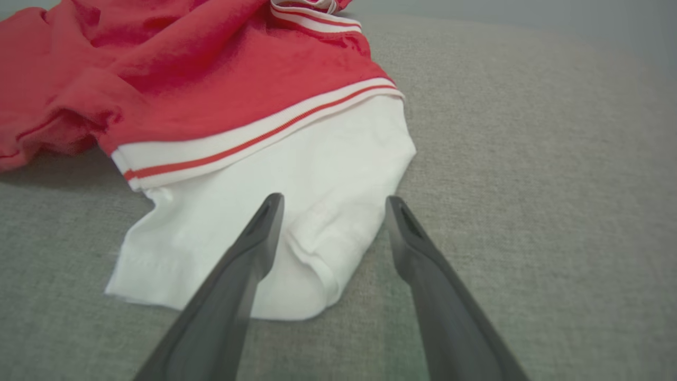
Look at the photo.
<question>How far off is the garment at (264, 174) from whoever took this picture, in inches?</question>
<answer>5.0</answer>
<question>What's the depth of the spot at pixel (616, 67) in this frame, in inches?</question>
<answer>8.9</answer>
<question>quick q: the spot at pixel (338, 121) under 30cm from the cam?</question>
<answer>Yes.</answer>
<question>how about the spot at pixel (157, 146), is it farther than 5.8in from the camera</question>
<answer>No.</answer>
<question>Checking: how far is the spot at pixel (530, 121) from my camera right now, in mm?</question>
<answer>161</answer>
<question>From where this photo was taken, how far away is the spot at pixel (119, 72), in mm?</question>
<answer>119</answer>
